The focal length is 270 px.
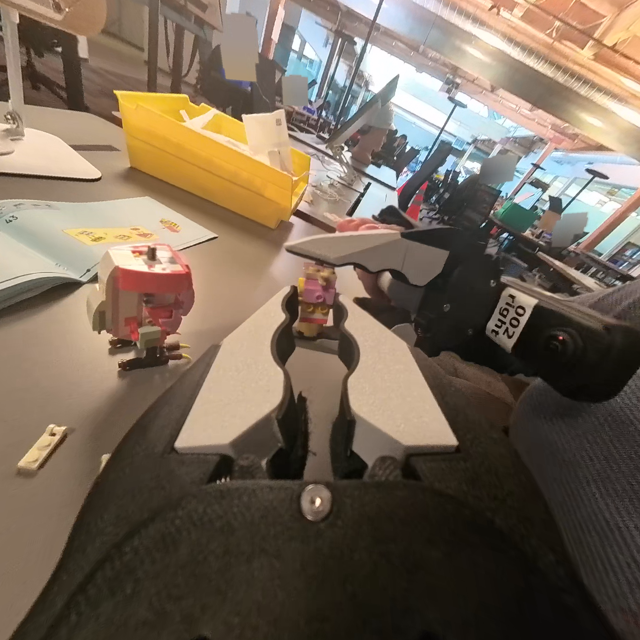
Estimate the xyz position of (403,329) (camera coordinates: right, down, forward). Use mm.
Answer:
(58, 7, 186)

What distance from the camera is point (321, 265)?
144 mm

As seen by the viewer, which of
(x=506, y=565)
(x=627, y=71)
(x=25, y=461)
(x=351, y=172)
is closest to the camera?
(x=506, y=565)

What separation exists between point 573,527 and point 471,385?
0.681 feet

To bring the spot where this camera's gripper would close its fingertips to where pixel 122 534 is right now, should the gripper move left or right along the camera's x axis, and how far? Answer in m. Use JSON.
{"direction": "left", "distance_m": 0.036}

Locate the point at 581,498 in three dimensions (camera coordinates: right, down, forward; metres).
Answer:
(0.159, 0.109, 0.164)

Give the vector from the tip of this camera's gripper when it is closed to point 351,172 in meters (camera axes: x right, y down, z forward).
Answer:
(0.139, -0.628, 1.019)

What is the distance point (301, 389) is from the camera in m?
0.248

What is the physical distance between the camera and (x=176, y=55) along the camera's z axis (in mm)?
2359

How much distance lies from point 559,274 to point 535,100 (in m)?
3.484

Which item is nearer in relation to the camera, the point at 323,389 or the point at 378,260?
the point at 378,260

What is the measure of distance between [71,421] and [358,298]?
20.7cm

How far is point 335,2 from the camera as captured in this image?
186.30 inches

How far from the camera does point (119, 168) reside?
44.0 cm

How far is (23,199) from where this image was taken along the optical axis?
0.956 feet

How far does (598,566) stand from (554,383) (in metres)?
0.098

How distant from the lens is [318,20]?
4.963 metres

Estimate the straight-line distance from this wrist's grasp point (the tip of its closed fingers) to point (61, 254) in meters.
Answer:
0.260

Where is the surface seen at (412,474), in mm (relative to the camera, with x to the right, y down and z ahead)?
(21, 35, 62)

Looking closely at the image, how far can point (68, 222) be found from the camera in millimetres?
276

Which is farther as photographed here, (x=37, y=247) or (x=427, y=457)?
(x=37, y=247)

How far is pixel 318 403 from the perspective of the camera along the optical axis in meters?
0.245

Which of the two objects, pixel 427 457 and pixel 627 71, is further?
pixel 627 71

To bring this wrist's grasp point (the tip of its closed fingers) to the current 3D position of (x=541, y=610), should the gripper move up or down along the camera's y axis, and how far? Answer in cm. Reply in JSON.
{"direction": "down", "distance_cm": 5.7}

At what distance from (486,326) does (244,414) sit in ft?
0.670

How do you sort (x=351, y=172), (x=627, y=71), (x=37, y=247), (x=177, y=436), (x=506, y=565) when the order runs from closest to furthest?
(x=506, y=565)
(x=177, y=436)
(x=37, y=247)
(x=351, y=172)
(x=627, y=71)

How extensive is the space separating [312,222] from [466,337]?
1.655 feet
